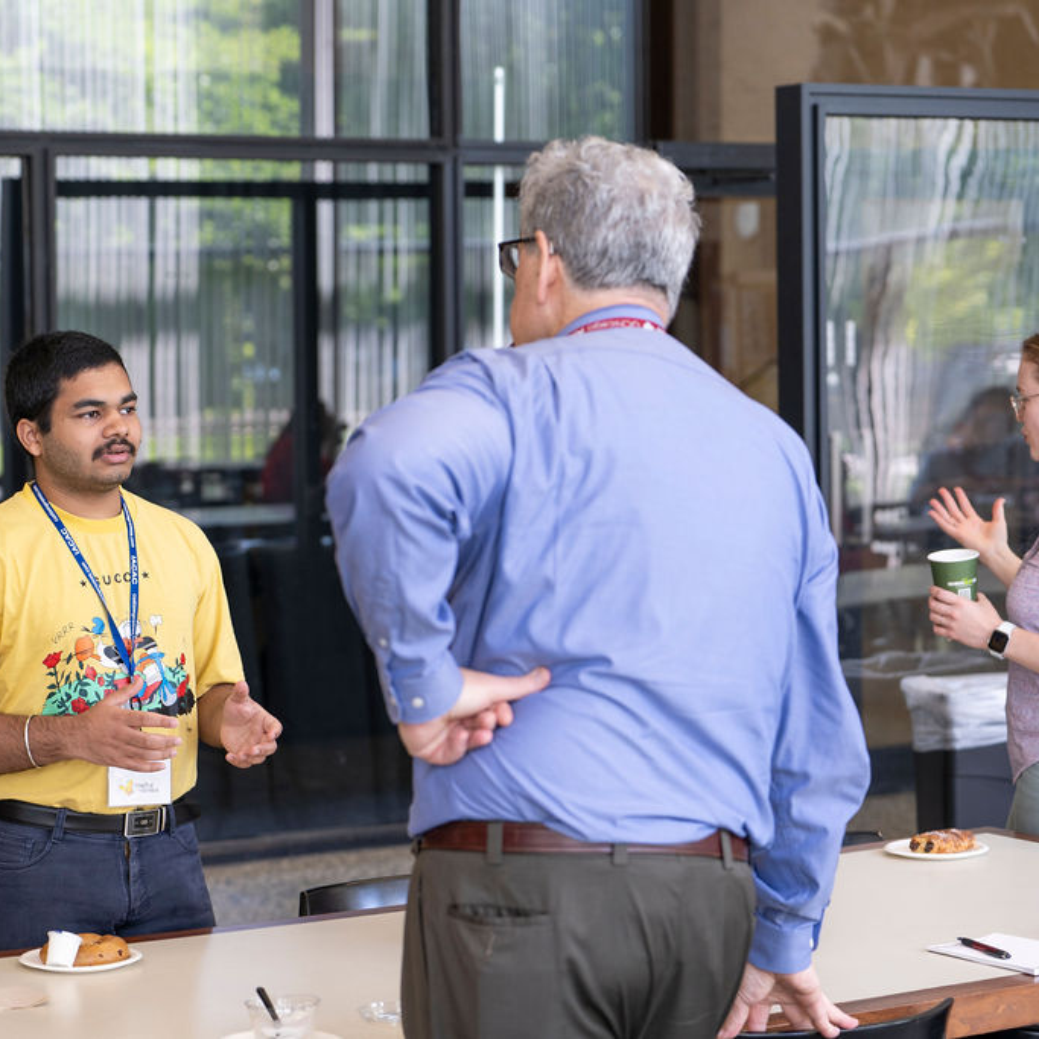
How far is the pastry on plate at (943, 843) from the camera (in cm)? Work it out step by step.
Opposite edges: (908, 842), (977, 842)
Physical size ≈ 13.8 cm
Apparent size = 977 − 908 = 69 px
Focal length ≈ 1860 px
Distance = focal length × physical size ÷ apparent size = 1860 × 13.8 ÷ 69 = 372.0 cm
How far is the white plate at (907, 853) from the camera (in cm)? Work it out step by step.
Opposite edges: (883, 847), (989, 851)
Physical size ≈ 21.5 cm
Apparent size = √((989 − 883)² + (851 − 847)²) = 106 px
Distance = focal length × physical size ÷ apparent size = 1860 × 21.5 ÷ 106 = 377.3 cm
